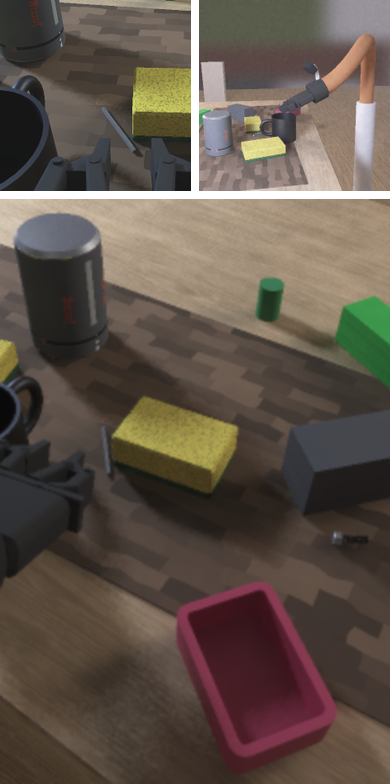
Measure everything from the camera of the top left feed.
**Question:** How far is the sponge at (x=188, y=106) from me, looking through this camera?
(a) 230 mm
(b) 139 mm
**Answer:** (a) 230 mm

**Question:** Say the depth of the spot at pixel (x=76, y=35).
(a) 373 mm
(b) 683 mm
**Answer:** (a) 373 mm

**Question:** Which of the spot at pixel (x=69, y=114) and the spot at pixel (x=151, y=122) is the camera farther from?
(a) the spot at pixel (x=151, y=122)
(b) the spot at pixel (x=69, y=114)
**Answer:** (b) the spot at pixel (x=69, y=114)

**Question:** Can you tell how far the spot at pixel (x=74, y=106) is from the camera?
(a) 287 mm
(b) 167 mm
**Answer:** (a) 287 mm

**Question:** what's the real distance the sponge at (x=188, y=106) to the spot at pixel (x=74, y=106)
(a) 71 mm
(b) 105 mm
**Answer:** (b) 105 mm

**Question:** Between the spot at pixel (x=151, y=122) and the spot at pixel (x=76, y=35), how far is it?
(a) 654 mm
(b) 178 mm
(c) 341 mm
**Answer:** (b) 178 mm

